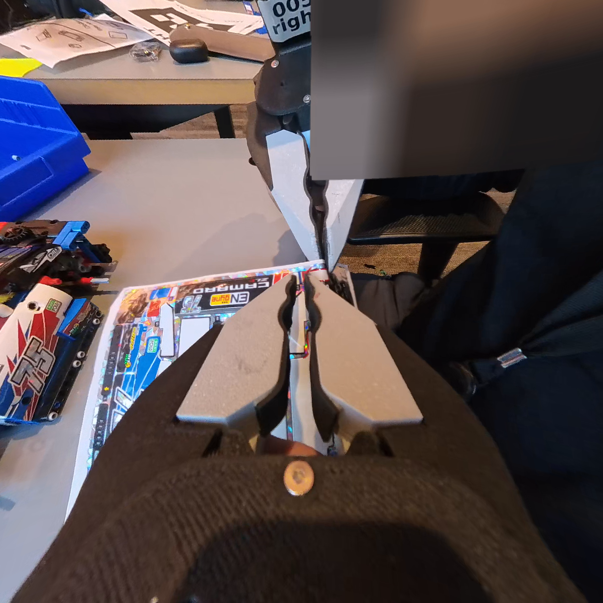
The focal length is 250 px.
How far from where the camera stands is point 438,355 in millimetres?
223

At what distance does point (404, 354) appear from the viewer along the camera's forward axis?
0.271ft

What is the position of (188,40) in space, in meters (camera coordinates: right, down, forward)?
(-0.178, -0.414, 0.401)

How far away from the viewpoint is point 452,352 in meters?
0.210

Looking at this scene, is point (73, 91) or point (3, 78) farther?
point (73, 91)

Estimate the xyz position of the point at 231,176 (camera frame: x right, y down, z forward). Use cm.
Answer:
(-10.3, -18.4, 37.4)

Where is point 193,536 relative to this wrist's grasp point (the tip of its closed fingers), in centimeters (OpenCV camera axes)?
(-1.8, 5.4, -11.0)

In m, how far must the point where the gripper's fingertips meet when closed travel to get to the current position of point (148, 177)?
0.356

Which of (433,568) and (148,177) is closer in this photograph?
(433,568)

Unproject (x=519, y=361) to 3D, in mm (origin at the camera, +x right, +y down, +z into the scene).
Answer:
(141, 39, 163)

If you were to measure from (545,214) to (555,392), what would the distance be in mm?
125

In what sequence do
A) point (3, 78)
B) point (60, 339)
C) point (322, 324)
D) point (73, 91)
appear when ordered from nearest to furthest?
1. point (322, 324)
2. point (60, 339)
3. point (3, 78)
4. point (73, 91)

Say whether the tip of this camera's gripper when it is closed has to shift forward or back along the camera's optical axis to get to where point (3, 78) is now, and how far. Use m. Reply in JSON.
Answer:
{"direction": "forward", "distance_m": 0.160}

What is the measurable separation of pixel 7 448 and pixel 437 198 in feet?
1.666

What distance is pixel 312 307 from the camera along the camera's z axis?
4.17 inches

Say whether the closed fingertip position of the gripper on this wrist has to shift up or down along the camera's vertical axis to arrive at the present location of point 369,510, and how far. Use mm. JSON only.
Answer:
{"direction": "down", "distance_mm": 53}

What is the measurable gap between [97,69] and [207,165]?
22.7cm

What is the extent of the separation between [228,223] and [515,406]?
321 millimetres

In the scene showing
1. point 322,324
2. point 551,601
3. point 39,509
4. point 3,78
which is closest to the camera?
point 551,601

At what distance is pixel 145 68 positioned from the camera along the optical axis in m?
0.394

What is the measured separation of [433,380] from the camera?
0.243 ft

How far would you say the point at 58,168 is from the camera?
331mm

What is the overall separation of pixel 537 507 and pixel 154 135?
0.728m

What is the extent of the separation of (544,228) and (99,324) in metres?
0.375

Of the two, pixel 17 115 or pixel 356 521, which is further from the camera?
pixel 17 115

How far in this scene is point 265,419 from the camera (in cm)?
7.1

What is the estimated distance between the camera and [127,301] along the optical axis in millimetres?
191
